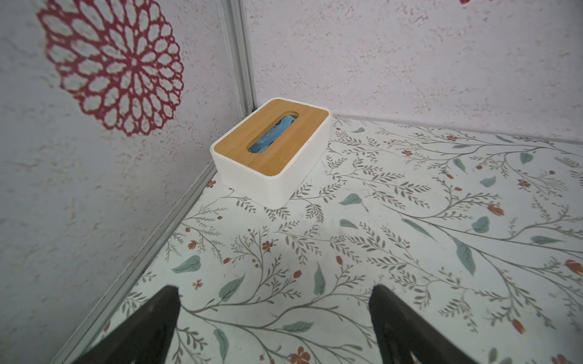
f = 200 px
### Which way, and how far, should the hand shift sideways to be centered on the white box near <271, 147>? In cm, please.
left by 1.3 centimetres

### What forward advance puts the fingertips level with the white box near <271, 147>? In cm, please.
20.5 centimetres

